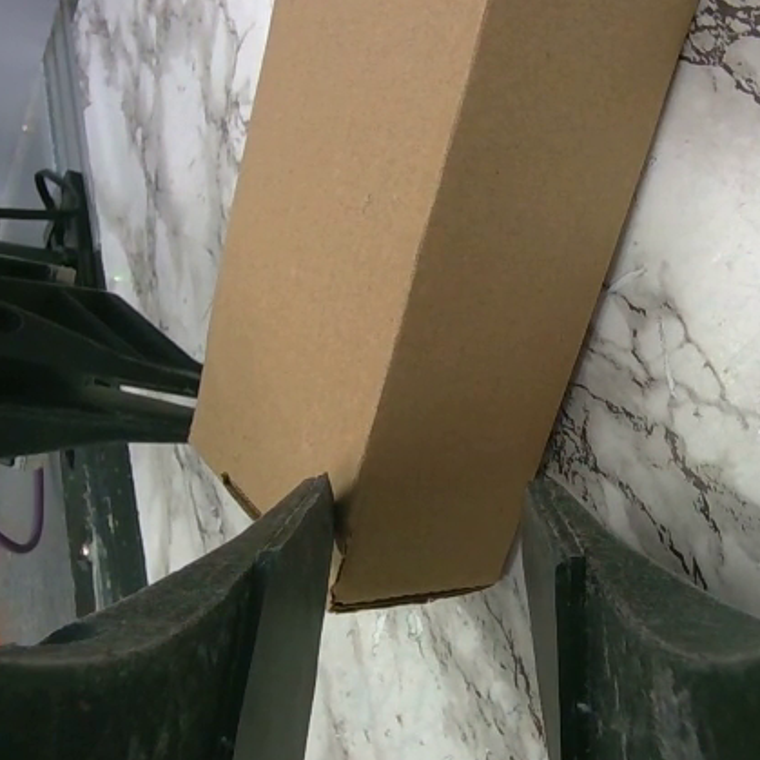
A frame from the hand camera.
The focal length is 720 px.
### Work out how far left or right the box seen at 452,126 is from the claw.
Approximately 0.006 m to the right.

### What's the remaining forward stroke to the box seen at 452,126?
Close to 0.040 m.

